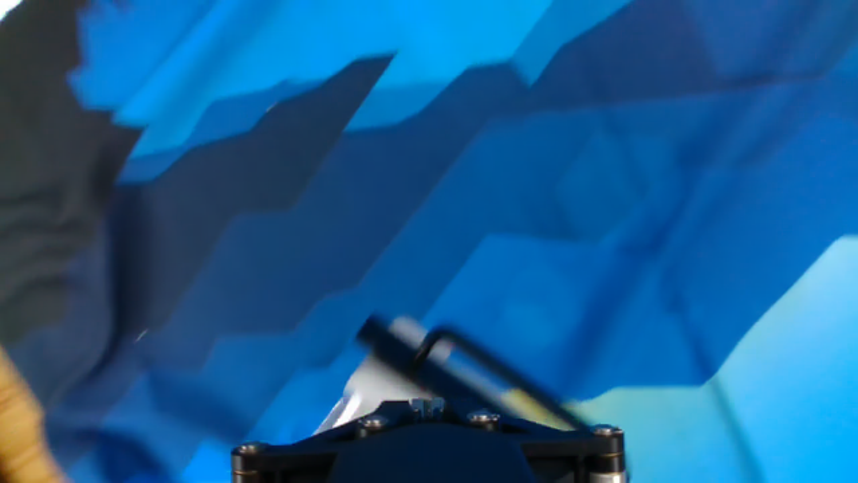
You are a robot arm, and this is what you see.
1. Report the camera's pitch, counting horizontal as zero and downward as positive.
72°
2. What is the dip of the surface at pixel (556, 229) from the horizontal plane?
0°
